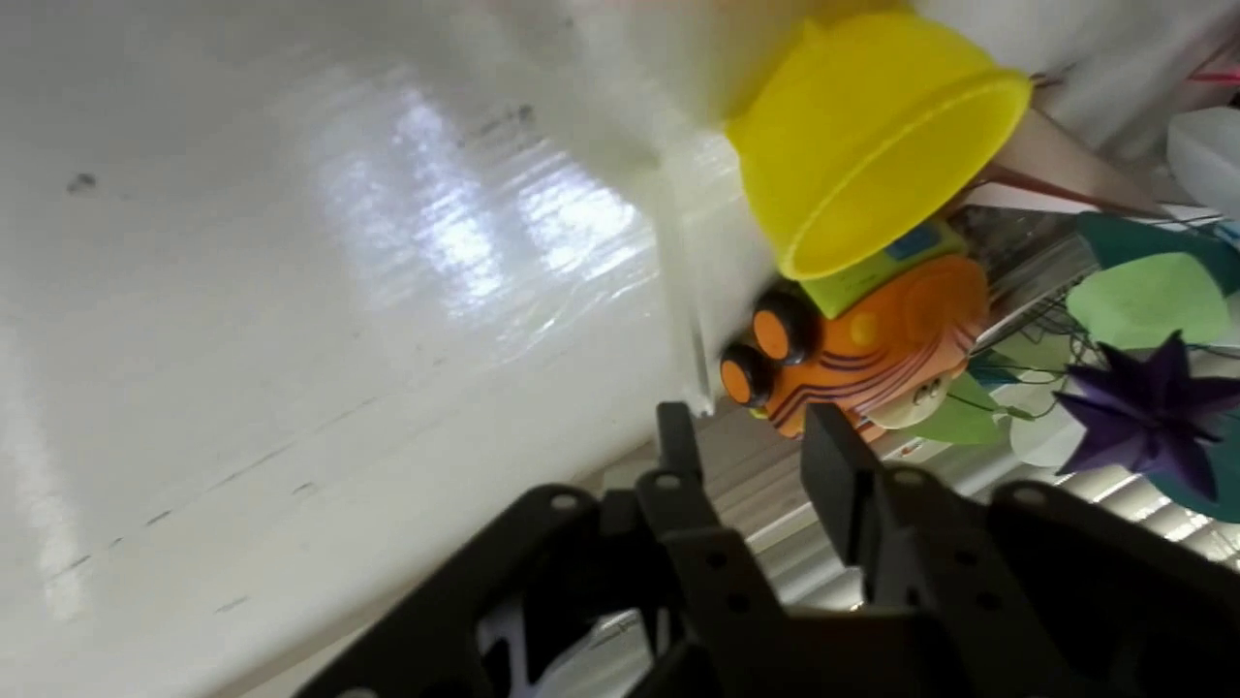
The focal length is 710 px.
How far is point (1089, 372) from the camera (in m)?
0.20
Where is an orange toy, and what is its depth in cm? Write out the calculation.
Location: (876, 360)
Opposite edges: (725, 385), (979, 333)
Size in the image = sqrt((979 - 725)^2 + (385 - 333)^2) = 259 px
Real size: about 10.4 cm
Depth = focal length * real size / size in the image = 710 * 10.4 / 259 = 28.5 cm
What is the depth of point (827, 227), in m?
0.17
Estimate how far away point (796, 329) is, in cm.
26.7
